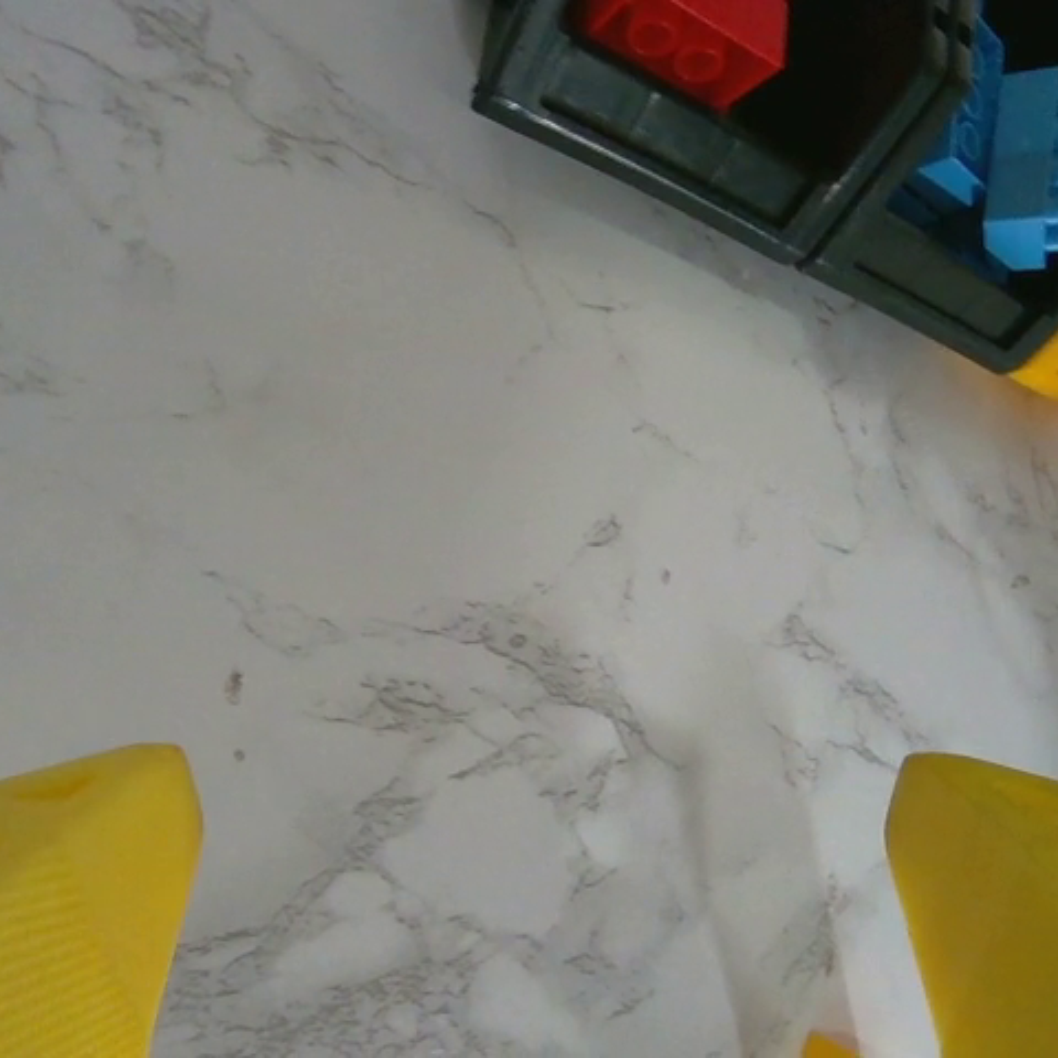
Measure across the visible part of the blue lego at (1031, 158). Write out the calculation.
Real span ≈ 7.0 cm
Edges: (1021, 271), (1039, 71)
Apparent span = √((1039 − 1021)² + (271 − 71)²) = 201 px
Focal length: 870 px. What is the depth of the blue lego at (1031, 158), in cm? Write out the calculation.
Distance from the camera = focal length × real span ÷ apparent span = 870 × 7.0 ÷ 201 = 30.3 cm
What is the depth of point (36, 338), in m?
0.190
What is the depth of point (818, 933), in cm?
29.6
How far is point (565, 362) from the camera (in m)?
0.263
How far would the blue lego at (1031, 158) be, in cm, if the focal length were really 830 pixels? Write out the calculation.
Distance from the camera = focal length × real span ÷ apparent span = 830 × 7.0 ÷ 201 = 28.9 cm
